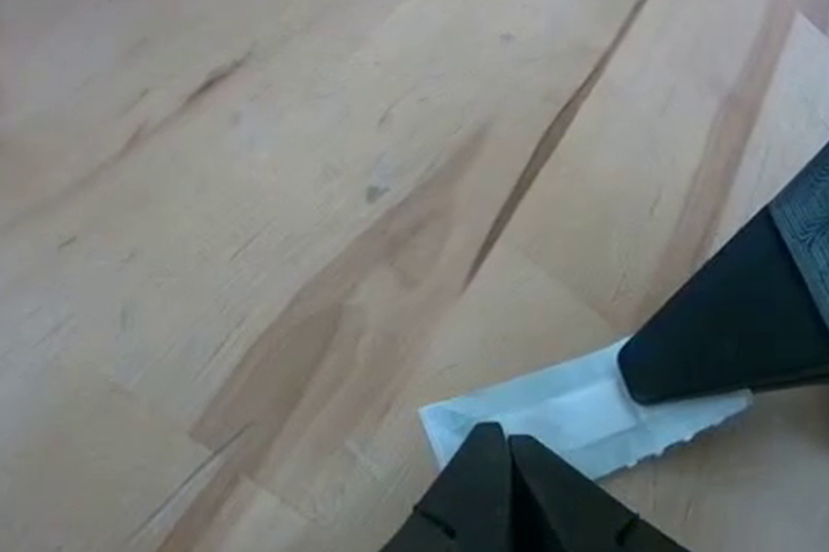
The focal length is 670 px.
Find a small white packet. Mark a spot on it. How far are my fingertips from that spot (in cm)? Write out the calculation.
Where the fingertips would meet: pixel (513, 462), depth ≈ 11.0 cm
Small white packet: pixel (566, 404), depth ≈ 11.8 cm
Forward = object depth − fingertip depth = 11.8 − 11.0 = 0.8 cm
Right of the fingertips ≈ 1.0 cm
Down from the fingertips ≈ -0.9 cm
Distance = √(forward² + right² + down²) = √(0.8² + 1.0² + (-0.9)²) = 1.6 cm
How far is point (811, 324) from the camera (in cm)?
10.2
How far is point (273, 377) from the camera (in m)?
0.10
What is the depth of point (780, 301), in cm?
10.5
